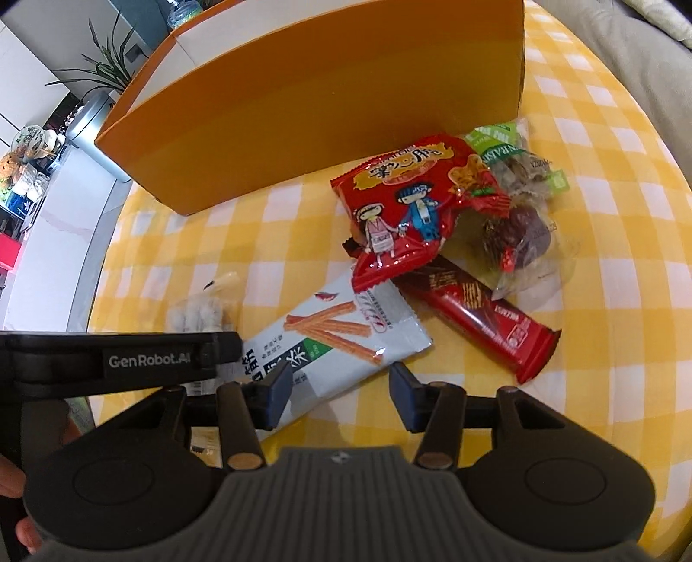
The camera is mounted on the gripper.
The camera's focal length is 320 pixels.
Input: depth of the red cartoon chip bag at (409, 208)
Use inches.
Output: Around 5.8 inches
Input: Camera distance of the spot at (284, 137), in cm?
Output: Around 19.8 centimeters
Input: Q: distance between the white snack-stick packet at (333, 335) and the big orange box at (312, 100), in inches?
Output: Around 5.5 inches
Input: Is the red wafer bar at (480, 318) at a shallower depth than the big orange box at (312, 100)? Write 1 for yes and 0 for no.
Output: 1
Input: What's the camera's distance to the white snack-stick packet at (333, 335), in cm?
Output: Around 17.0 centimeters
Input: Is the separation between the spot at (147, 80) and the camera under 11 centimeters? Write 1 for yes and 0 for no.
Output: 0
